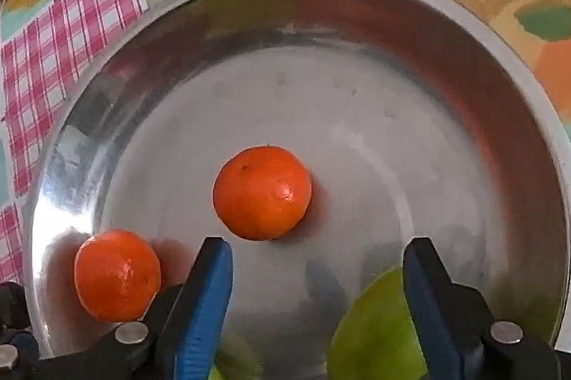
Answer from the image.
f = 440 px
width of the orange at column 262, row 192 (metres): 0.036
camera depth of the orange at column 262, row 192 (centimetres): 15.4
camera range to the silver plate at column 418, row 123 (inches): 7.0
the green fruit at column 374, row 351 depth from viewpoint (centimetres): 13.0
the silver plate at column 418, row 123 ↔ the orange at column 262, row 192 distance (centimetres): 7.0
